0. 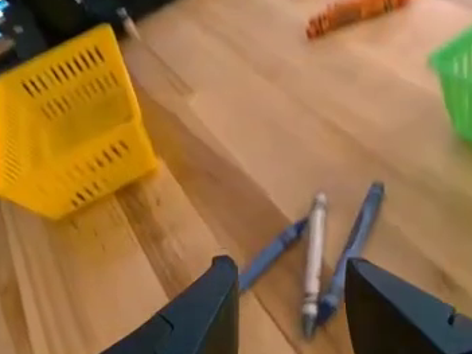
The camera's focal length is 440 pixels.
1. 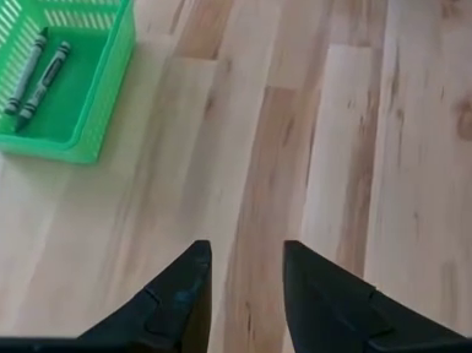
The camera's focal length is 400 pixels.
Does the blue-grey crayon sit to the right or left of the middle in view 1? left
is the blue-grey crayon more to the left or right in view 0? right
